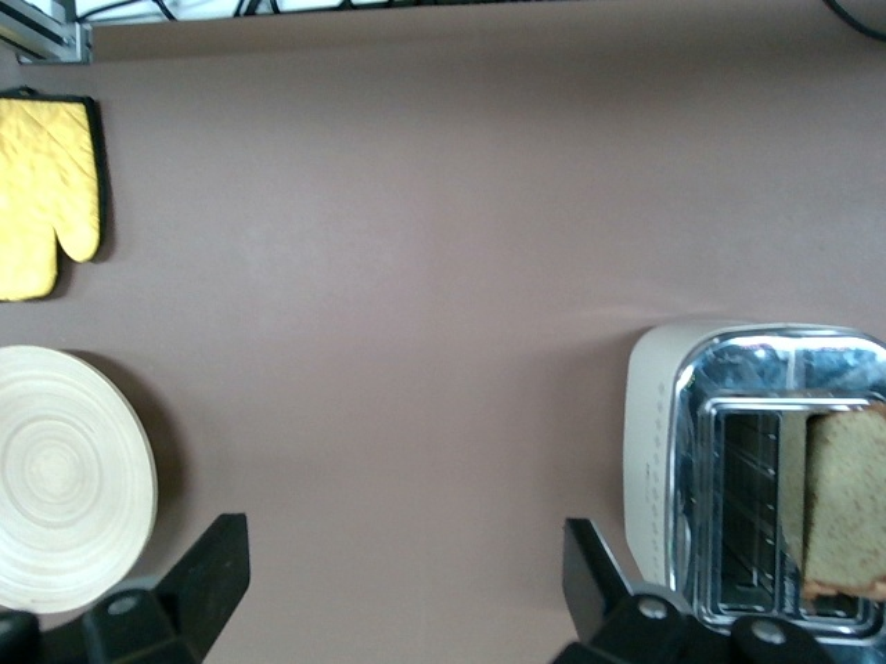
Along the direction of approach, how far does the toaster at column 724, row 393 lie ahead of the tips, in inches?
7.6 in in the pointing direction.
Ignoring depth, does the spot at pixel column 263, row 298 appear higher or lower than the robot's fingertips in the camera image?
In the camera image, the spot at pixel column 263, row 298 appears higher than the robot's fingertips.
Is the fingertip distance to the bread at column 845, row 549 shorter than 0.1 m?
no
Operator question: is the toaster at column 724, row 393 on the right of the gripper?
yes
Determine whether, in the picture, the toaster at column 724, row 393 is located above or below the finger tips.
The toaster at column 724, row 393 appears above the finger tips in the picture.
